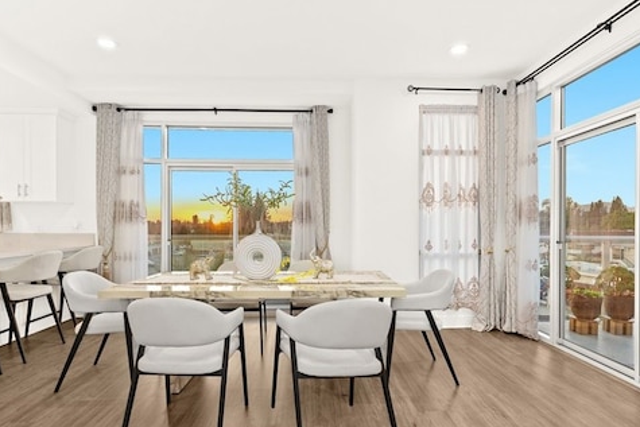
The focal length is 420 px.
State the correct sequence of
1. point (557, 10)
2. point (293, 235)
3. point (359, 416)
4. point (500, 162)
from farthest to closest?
point (293, 235)
point (500, 162)
point (557, 10)
point (359, 416)

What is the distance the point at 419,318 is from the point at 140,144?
414 centimetres

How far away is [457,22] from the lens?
3.39 meters

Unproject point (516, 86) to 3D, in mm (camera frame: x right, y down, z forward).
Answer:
(2051, -1320, 4332)

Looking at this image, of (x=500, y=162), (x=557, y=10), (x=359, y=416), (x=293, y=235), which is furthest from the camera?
(x=293, y=235)

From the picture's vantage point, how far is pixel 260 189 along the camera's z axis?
5677 mm

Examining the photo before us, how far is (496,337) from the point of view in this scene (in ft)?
13.9

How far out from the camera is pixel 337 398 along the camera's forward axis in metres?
2.82

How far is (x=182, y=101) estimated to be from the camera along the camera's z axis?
5249 millimetres

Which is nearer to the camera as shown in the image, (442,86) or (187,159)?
(442,86)

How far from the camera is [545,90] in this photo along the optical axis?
4.15 meters

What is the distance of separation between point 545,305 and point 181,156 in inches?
184

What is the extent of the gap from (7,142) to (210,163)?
2.31 metres

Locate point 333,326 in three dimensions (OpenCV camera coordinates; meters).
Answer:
(0.07, 0.55, 2.06)

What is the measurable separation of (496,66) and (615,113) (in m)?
1.42

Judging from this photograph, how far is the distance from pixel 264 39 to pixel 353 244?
2.32 m

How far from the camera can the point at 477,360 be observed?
354cm

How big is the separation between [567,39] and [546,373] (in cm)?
282

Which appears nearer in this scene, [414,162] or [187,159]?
[414,162]

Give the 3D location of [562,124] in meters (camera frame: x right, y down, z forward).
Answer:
(2.33, -0.86, 3.99)

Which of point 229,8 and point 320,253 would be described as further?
point 320,253

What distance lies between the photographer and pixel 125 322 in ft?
8.55

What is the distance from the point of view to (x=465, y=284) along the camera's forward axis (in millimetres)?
4655
